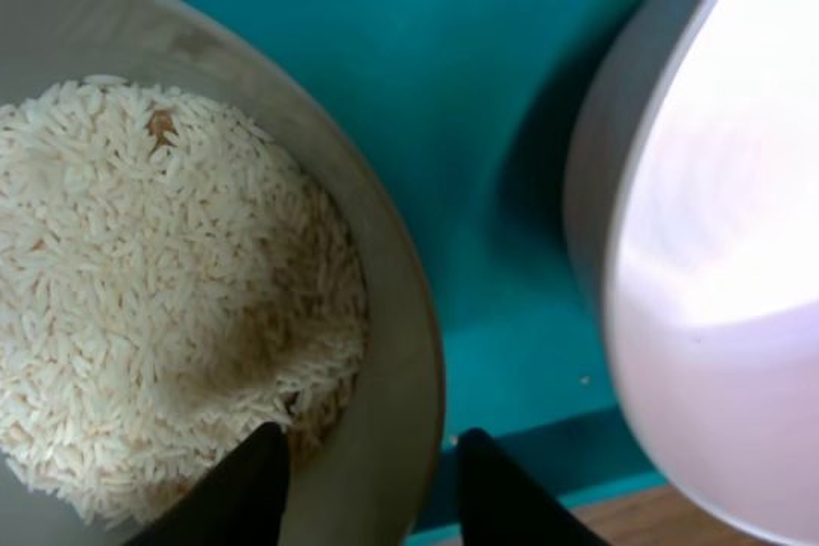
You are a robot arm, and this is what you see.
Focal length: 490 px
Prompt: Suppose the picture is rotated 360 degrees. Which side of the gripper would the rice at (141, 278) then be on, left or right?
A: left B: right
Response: A

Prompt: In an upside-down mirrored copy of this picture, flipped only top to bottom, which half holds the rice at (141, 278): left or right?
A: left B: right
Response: A

